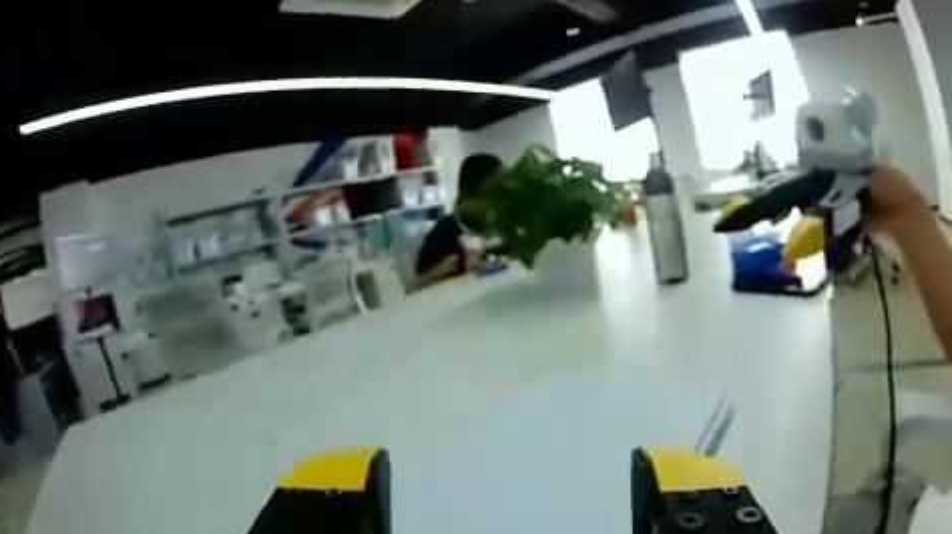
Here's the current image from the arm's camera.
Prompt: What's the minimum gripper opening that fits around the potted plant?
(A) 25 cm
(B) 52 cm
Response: A

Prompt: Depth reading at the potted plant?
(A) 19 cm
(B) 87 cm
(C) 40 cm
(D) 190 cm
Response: B

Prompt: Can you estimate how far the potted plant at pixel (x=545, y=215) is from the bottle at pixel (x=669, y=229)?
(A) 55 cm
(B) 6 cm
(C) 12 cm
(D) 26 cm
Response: D

